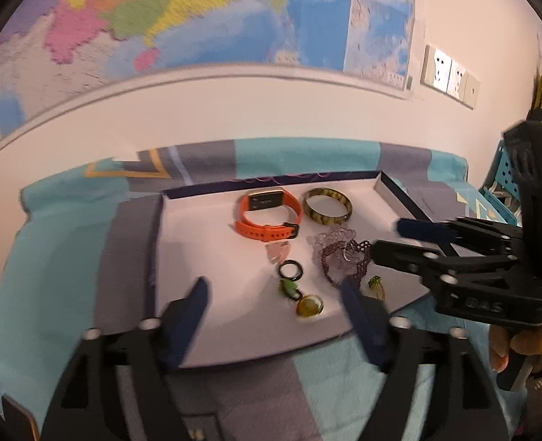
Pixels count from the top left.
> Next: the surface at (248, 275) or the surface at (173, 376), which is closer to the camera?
surface at (173, 376)
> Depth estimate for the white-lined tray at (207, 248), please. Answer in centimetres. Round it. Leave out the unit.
21
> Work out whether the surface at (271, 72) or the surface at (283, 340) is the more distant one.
surface at (271, 72)
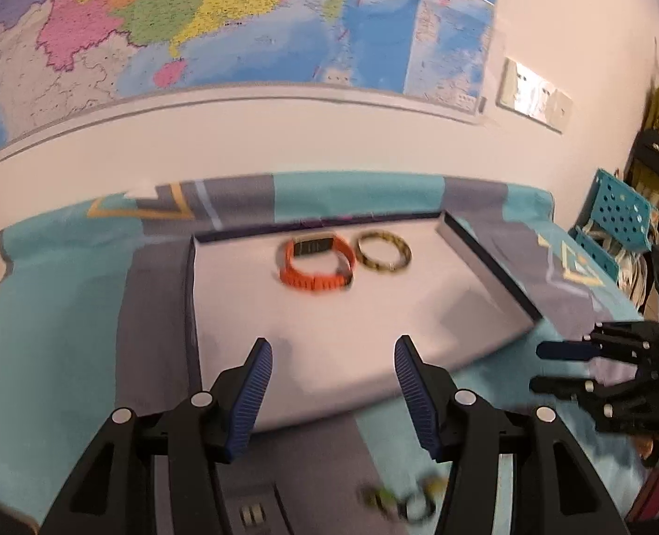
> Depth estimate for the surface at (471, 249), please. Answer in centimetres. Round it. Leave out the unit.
31
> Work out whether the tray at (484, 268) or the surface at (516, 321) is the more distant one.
tray at (484, 268)
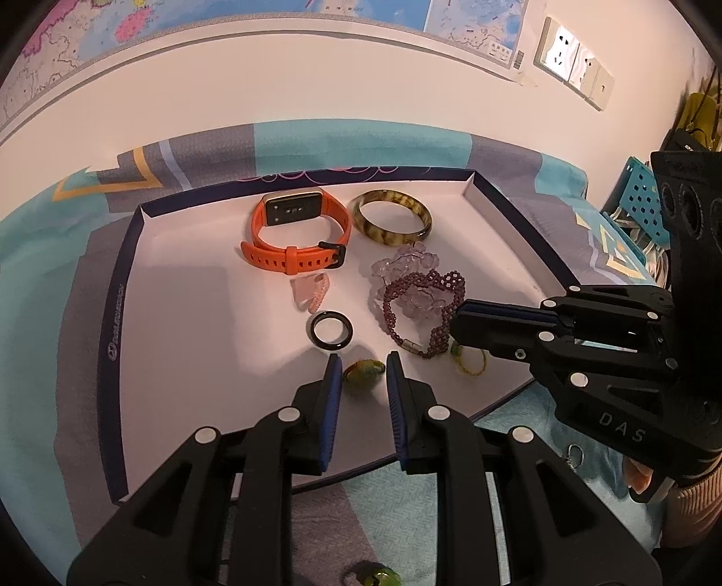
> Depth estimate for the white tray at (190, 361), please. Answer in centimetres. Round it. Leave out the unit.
12
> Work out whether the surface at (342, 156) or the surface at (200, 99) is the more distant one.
surface at (342, 156)
